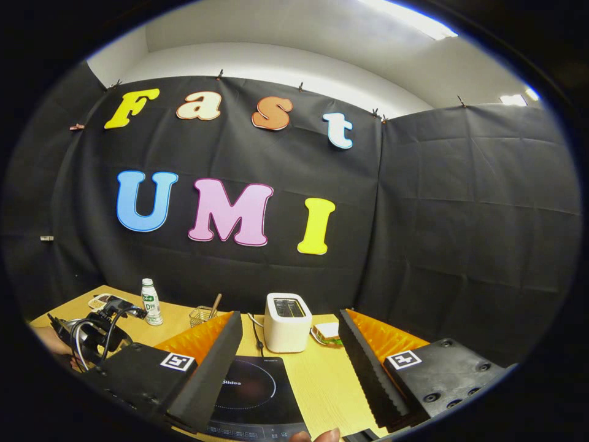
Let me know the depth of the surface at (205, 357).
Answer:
Roughly 7.0 cm from the viewpoint.
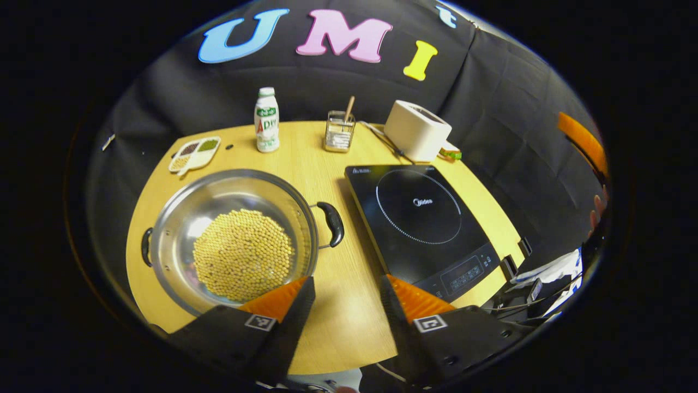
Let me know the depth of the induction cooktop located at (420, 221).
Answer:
Roughly 28.7 cm from the viewpoint.
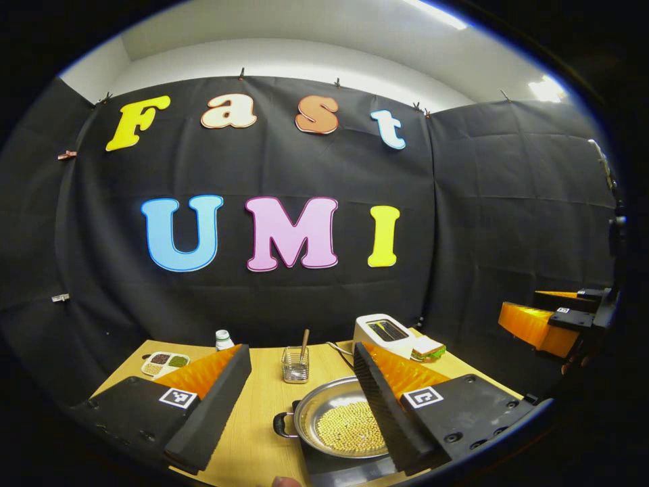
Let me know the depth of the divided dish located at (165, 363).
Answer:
Roughly 46.6 cm from the viewpoint.
